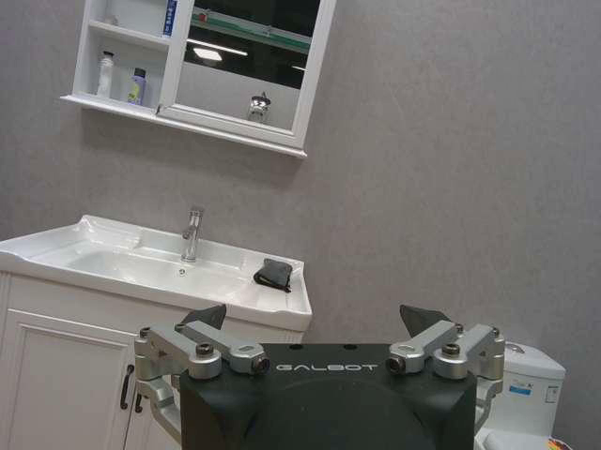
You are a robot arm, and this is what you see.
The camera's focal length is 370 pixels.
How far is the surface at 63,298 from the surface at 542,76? approx. 5.5 feet
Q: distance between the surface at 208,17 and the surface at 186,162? approx. 1.5 feet
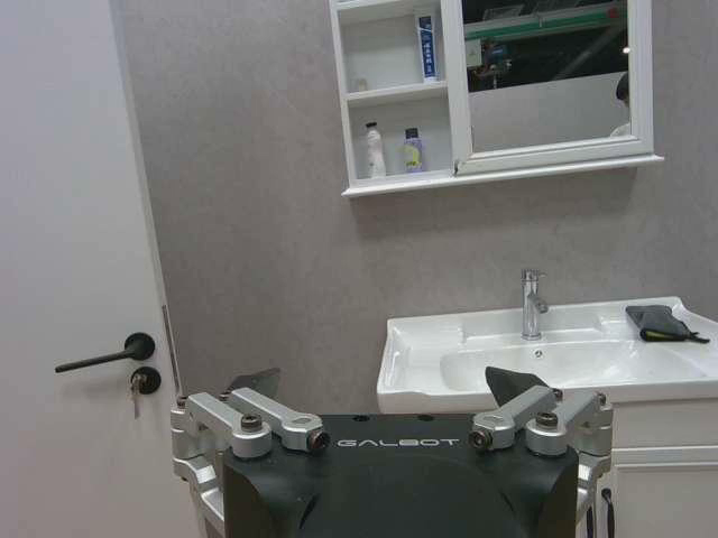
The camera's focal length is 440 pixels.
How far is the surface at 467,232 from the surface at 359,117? approx. 0.4 feet
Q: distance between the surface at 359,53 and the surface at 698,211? approx. 0.9 feet
